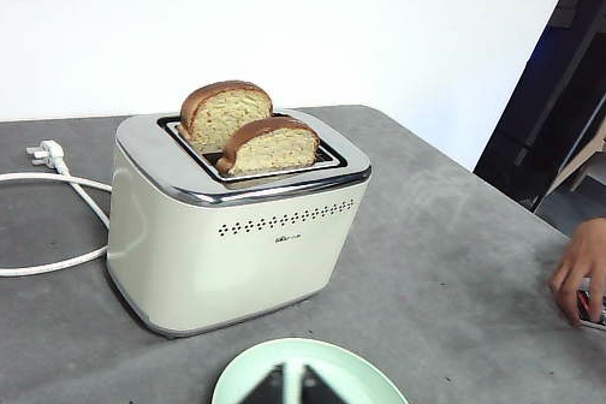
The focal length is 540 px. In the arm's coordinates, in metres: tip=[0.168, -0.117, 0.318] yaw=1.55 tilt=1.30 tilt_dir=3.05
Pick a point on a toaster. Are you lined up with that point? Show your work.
Toaster: pixel (230, 231)
Spot straight below the gripper: below the image
Offset right in the image ≈ -0.015 m
Offset up in the image ≈ 0.317 m
Image right, in the arm's axes = (cos(yaw), sin(yaw)) = (cos(1.55), sin(1.55)) = (0.021, 1.000)
Image up, in the arm's axes = (-sin(yaw), cos(yaw)) = (-1.000, 0.021)
Move = offset right * image right + offset up * image up = -0.015 * (0.021, 1.000) + 0.317 * (-1.000, 0.021) = (-0.317, -0.008) m
New position = tip + move = (0.168, -0.117) + (-0.317, -0.008) = (-0.149, -0.125) m
Distance to move = sqrt((-0.317)^2 + (-0.008)^2) = 0.317 m
Lined up (within 0.02 m)? 0.317 >= 0.02, so no
